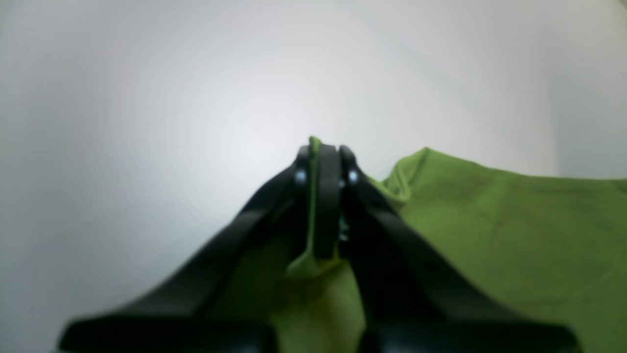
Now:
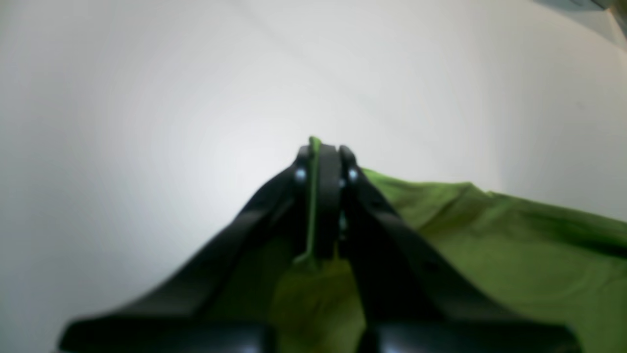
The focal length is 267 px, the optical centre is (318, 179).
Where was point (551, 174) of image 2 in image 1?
[605, 144]
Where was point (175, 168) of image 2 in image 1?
[171, 111]
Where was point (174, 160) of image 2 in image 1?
[170, 101]
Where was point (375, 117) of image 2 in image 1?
[410, 65]
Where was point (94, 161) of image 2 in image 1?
[73, 97]
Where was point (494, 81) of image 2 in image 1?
[547, 33]
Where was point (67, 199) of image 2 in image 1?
[40, 141]
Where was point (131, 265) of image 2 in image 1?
[119, 223]
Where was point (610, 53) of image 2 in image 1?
out of view
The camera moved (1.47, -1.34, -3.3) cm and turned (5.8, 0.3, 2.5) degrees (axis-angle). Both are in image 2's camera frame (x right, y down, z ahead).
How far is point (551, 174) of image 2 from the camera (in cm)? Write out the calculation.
Match in image 1: (605, 144)
Lens distortion: too large to triangulate
Depth by eye ~ 26.6 cm
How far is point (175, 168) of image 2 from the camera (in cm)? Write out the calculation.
Match in image 1: (171, 111)
Lens distortion: small
With the camera's turn undone = (171, 111) rotated by (-5.8, -0.3, -2.5) degrees = (170, 145)
Disparity in y = 145 - 168 = -23 px
Pixels from centre = 145 - 179 = -34 px
Depth = (focal length * move down - pixels from centre * move ahead) / disparity = (267 * (-1.34) - (-34) * (-3.3)) / (-23) = (-357.78 - 112.2) / (-23) = -469.98 / (-23) = 20.4 cm
